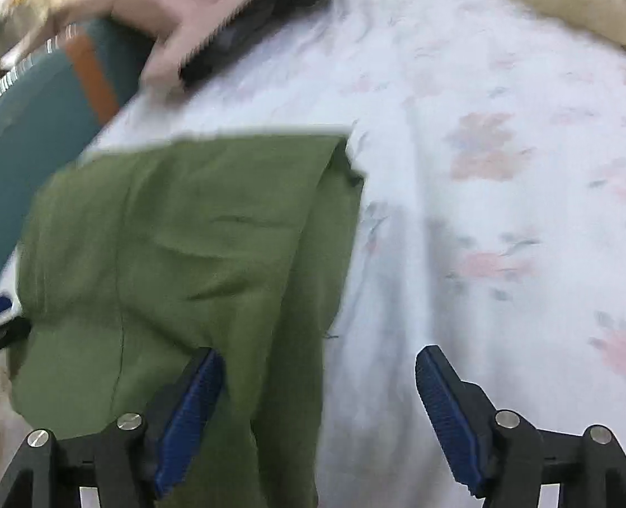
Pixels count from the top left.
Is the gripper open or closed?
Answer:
The gripper is open, with its two blue-padded fingers apart.
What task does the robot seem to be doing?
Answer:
It seems to be handling or folding a piece of green cloth on a bed.
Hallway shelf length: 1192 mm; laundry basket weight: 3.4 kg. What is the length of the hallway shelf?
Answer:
1192 mm
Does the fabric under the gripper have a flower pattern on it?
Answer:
Yes, the pale fabric has a flower pattern.
What distance separates the spot at x=576, y=91 from the camera? Write numbers in words.
Answer:
Eight inches
What's the depth of the spot at x=433, y=38 in this frame? Write numbers in words.
Answer:
Thirteen inches
what is distance of the spot at x=188, y=250 to the camera
Write numbers in words.
Answer:
Six inches
